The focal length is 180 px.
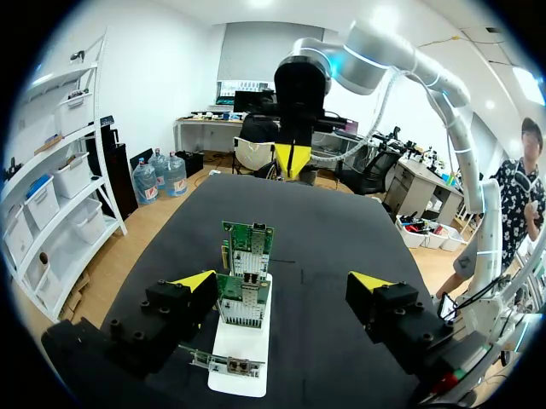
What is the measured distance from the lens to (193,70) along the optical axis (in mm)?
1956

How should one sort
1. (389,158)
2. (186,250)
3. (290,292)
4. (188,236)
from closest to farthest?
1. (290,292)
2. (186,250)
3. (188,236)
4. (389,158)

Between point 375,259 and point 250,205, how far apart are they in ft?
1.230

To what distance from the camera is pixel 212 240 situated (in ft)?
1.243

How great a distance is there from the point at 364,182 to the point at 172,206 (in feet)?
6.452

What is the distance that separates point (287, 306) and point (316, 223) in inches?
10.24

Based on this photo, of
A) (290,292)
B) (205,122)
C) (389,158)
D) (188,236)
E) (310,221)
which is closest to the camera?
(290,292)

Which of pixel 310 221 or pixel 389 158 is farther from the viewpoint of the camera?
pixel 389 158

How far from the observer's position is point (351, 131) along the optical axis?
2.377 metres

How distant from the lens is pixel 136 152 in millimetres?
1628

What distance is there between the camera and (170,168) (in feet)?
5.293

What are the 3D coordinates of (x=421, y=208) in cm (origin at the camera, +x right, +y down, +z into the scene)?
(162.3, 0.1, 162.8)

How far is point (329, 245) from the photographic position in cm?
42.0

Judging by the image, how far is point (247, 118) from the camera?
1662mm

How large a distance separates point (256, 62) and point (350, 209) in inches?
121.28

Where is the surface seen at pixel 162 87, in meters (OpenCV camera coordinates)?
(-1.587, -1.616, 1.587)

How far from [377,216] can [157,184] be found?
2.175 m

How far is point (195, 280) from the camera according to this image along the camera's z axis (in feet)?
0.281

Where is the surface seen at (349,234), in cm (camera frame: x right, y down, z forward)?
(18.7, 7.3, 46.6)

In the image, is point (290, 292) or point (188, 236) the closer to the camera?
point (290, 292)

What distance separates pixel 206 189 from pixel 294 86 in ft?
1.507

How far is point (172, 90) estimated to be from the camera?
179.8 centimetres

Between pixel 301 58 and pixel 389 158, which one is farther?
pixel 389 158
